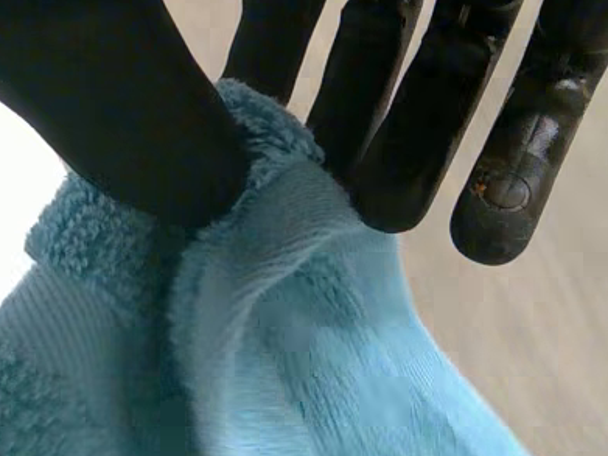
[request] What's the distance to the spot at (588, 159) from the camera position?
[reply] Looking through the camera, the spot at (588, 159) is about 0.515 meters away.
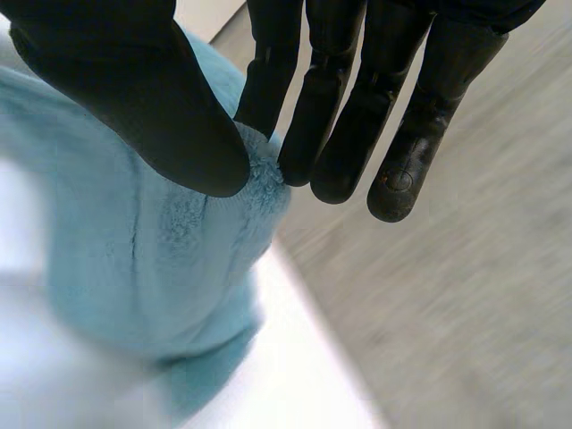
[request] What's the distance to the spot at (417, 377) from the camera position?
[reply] Looking through the camera, the spot at (417, 377) is about 0.550 meters away.
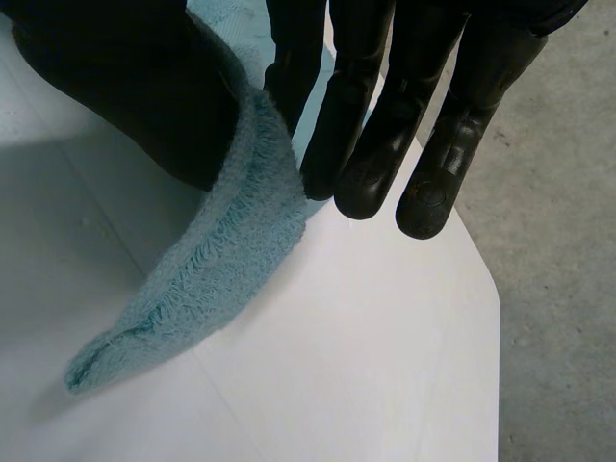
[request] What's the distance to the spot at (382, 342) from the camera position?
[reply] Looking through the camera, the spot at (382, 342) is about 0.276 meters away.
